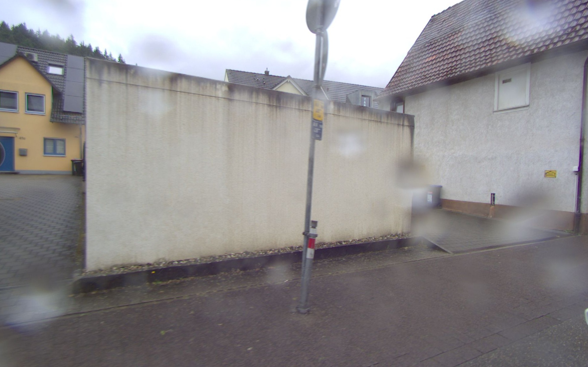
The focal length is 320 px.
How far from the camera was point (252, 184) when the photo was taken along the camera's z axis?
4.96 m

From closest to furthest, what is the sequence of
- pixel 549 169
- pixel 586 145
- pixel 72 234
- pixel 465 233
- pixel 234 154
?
pixel 234 154 → pixel 72 234 → pixel 465 233 → pixel 586 145 → pixel 549 169

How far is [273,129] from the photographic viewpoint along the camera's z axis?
5.12m

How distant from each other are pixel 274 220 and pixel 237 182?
86 cm

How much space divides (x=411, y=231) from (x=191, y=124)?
5039mm

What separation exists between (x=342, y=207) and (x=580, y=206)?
7.71 m

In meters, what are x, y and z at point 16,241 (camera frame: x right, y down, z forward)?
(-4.70, 0.94, 5.38)

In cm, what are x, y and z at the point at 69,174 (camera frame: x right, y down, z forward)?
(-1496, -60, 2124)

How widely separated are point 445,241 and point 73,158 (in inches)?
893

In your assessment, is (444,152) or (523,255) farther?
(444,152)

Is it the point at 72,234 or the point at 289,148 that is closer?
the point at 289,148

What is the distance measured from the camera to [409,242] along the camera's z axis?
21.7 feet

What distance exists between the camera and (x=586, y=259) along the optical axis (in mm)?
6067

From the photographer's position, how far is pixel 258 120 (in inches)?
195

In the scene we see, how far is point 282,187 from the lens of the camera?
5.24m

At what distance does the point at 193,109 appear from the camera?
14.4ft

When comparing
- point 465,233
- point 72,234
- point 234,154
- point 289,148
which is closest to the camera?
point 234,154

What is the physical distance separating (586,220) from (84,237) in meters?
12.3

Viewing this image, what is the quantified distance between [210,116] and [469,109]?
427 inches

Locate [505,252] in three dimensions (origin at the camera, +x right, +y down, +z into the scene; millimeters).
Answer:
(4118, 1302, 6350)

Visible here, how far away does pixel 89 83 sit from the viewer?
3738 millimetres

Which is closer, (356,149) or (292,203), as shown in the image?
(292,203)

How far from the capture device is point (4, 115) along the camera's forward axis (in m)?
20.0
